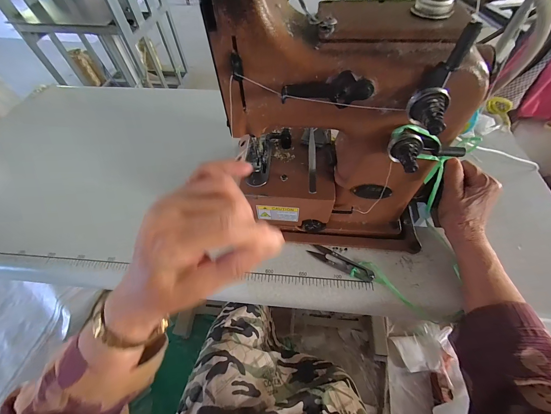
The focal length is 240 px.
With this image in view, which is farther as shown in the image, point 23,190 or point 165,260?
point 23,190

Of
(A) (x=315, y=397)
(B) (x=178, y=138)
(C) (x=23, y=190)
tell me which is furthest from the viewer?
(B) (x=178, y=138)

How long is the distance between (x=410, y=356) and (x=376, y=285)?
2.607ft

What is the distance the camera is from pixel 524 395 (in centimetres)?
26.1

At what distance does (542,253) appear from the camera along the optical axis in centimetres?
44.8

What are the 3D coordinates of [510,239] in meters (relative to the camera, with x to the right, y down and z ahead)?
(0.492, 0.068, 0.504)

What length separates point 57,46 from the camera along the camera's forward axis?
1.567m

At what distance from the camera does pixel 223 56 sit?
0.212 meters

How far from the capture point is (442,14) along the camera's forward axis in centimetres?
20.1

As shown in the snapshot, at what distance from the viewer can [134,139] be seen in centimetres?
100.5

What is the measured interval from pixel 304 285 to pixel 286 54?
11.44 inches

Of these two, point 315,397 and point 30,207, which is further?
point 30,207

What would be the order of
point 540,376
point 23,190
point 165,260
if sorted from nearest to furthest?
point 165,260, point 540,376, point 23,190

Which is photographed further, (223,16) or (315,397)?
(315,397)

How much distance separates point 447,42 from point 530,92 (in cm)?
85.5

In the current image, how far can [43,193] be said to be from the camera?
0.783 metres

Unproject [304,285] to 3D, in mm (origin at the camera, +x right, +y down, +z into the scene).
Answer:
(44, 116, 356)

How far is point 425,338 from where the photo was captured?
3.035 ft

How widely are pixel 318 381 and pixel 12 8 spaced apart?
2.355 m

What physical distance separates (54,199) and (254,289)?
85.5cm

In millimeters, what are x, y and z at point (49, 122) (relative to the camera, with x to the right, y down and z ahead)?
(-743, -279, 793)

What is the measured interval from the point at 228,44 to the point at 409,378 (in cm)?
114.1

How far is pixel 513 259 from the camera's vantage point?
510 millimetres
